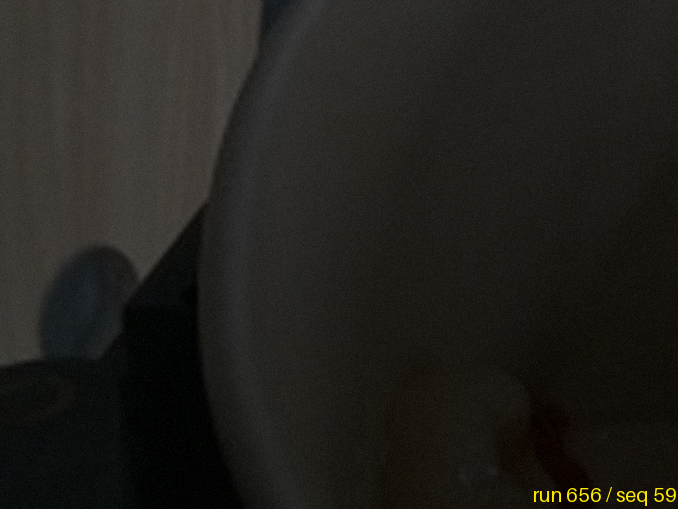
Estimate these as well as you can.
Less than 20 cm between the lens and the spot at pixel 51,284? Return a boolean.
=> False
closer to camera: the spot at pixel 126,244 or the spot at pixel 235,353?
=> The spot at pixel 235,353
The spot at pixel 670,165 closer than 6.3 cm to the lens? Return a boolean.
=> False
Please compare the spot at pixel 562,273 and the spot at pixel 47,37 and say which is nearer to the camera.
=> The spot at pixel 562,273
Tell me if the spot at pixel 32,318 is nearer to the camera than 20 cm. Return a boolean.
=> False
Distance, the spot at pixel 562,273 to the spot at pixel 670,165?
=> 2.0 cm
